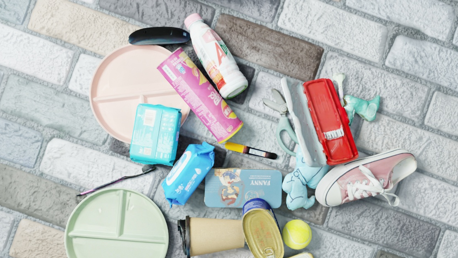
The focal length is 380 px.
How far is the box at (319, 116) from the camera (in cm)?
81.5
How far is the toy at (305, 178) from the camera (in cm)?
84.3
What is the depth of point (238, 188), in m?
0.811
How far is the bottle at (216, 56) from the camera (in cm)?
84.3
